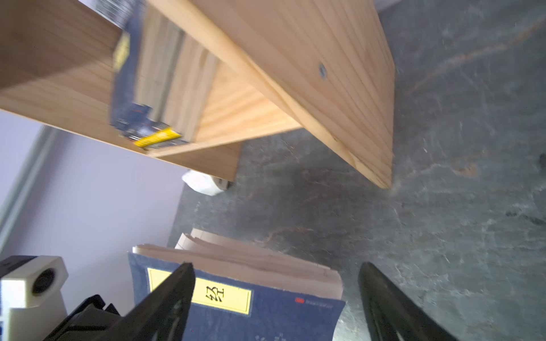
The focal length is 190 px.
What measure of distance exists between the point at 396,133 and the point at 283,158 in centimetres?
21.6

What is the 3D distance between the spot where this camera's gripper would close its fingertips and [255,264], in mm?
91

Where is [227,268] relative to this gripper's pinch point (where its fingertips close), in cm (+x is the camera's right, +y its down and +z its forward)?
(-4.0, 3.3, 6.9)

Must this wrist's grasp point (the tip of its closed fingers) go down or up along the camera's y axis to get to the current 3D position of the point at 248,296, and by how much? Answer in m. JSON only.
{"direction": "down", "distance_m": 0.054}

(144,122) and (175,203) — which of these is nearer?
(144,122)

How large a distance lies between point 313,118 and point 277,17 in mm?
58

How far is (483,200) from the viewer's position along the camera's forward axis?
209 millimetres

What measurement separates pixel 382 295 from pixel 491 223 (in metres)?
0.224

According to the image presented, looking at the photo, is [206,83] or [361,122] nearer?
[361,122]

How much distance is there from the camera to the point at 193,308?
17.0 cm

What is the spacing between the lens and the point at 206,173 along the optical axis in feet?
1.558

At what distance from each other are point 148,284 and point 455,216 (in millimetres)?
327

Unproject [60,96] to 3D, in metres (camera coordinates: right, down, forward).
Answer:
(-0.342, -0.101, 0.304)

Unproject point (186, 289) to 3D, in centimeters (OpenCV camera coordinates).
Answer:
(-4.1, 5.3, 8.7)

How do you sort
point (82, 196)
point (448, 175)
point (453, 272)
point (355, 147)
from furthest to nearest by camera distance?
point (82, 196) > point (448, 175) > point (453, 272) > point (355, 147)

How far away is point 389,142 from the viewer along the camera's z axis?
26.5cm

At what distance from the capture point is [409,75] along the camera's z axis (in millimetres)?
297

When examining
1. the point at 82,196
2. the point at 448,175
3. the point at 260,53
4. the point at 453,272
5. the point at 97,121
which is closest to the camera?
the point at 260,53

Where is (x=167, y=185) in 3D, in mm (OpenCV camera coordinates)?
(-421, 79, 742)

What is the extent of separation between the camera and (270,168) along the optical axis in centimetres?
44.9

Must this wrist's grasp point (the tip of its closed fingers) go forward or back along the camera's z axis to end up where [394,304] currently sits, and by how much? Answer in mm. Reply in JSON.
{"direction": "back", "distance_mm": 26}

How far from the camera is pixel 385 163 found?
24.8cm

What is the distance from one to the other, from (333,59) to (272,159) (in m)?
0.310

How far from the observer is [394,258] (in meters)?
0.246

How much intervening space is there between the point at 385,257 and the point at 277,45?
27.1 centimetres

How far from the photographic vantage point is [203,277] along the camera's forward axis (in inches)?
6.31

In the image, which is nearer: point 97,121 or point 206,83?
point 206,83
